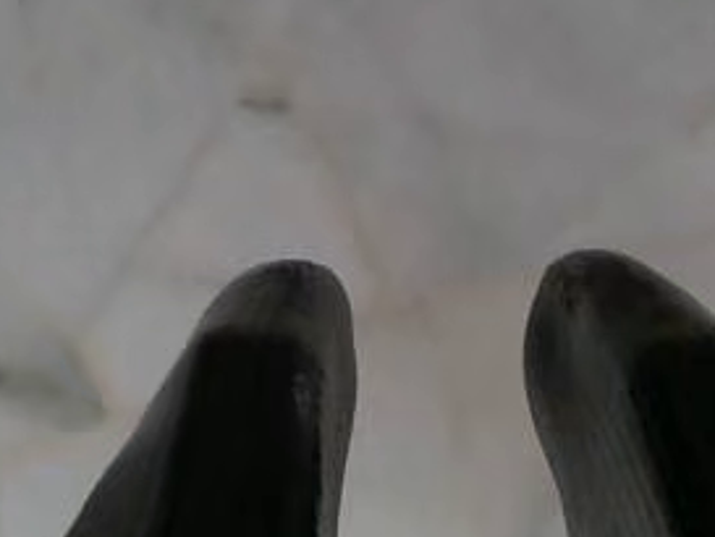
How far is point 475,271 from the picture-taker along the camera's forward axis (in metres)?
0.672

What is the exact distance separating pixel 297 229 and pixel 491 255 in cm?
12.6

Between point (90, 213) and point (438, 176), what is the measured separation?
0.769 ft

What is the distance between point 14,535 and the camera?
700 millimetres

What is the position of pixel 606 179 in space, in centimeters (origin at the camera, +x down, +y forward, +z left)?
(-5.6, 66.7, -15.7)

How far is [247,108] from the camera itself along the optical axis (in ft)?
2.300

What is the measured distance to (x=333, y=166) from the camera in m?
0.689

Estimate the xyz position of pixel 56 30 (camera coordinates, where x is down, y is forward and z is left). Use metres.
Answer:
(-0.168, 0.740, 0.212)

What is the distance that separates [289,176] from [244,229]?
45 millimetres

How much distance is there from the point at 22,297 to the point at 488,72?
0.344 metres

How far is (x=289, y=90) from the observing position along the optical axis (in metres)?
0.698

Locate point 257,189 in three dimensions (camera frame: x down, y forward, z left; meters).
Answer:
(-0.051, 0.695, 0.065)

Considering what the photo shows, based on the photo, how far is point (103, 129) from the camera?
0.718m

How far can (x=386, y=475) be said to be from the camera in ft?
2.188

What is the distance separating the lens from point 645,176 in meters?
0.665

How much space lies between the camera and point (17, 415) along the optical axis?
2.317 feet

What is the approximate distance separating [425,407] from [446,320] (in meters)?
0.055

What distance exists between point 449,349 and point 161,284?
19.3 centimetres
